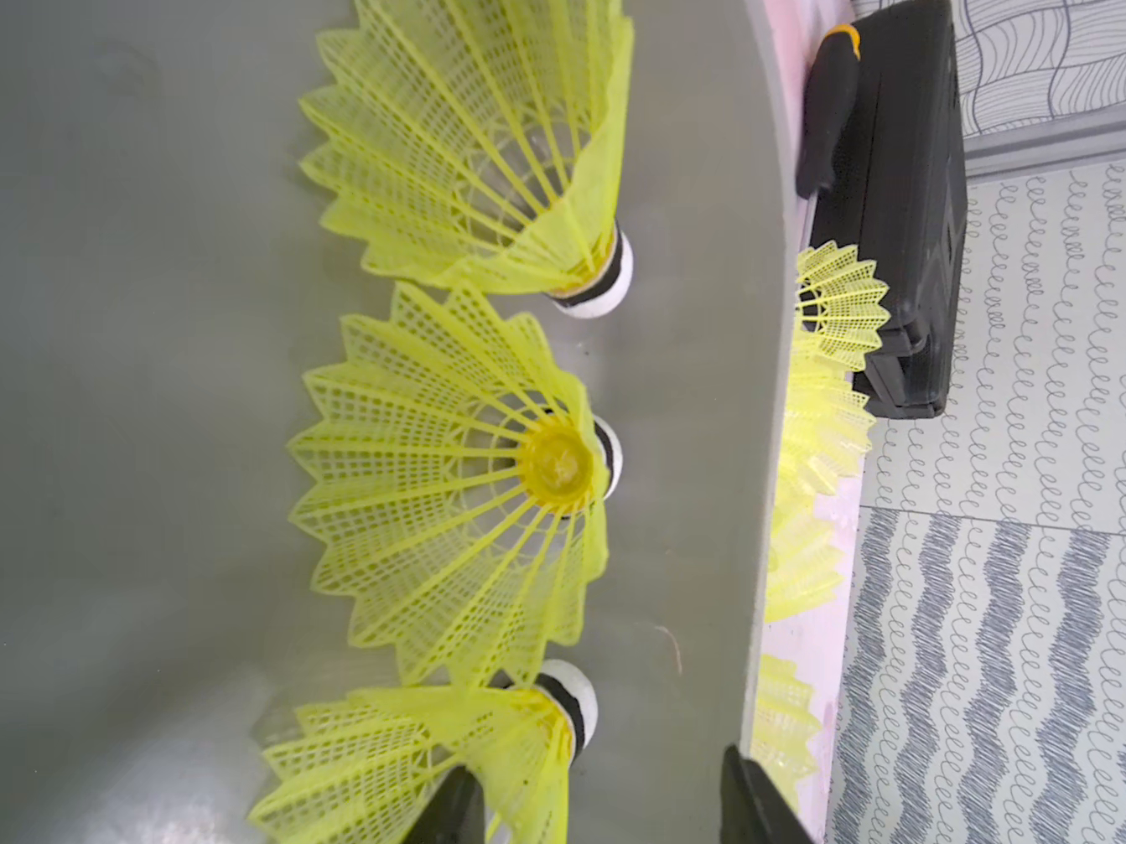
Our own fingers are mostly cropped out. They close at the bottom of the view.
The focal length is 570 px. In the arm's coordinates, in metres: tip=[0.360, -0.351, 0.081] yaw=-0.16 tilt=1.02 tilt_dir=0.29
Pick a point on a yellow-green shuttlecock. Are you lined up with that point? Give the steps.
Yellow-green shuttlecock: at (843, 314)
Spot straight below the gripper: (416, 714)
Offset right in the image ≈ 0.205 m
Offset up in the image ≈ 0.107 m
Image right, in the arm's axes = (cos(yaw), sin(yaw)) = (cos(-0.16), sin(-0.16)) = (0.987, -0.159)
Image up, in the arm's axes = (-sin(yaw), cos(yaw)) = (0.159, 0.987)
Move = offset right * image right + offset up * image up = 0.205 * (0.987, -0.159) + 0.107 * (0.159, 0.987) = (0.219, 0.073) m
New position = tip + move = (0.360, -0.351) + (0.219, 0.073) = (0.579, -0.278) m
Length of the move = sqrt(0.219^2 + 0.073^2) = 0.231 m
Lined up (within 0.02 m)? 0.231 >= 0.02, so no
